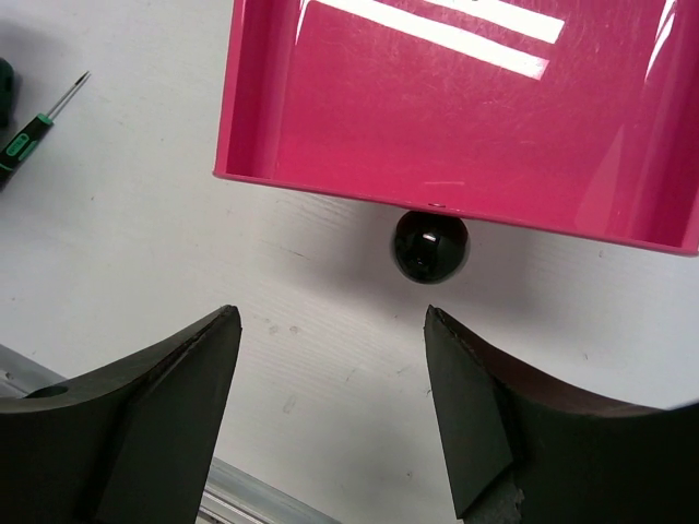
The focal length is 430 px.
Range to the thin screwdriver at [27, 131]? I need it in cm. About 33.4 centimetres.
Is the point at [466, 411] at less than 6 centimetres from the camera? Nope.
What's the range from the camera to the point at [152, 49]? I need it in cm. About 33.0 centimetres.
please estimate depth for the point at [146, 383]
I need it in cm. About 8.3 centimetres.
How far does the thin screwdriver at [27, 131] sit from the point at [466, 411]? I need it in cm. About 39.3 centimetres.
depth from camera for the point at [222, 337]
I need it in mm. About 128 millimetres.
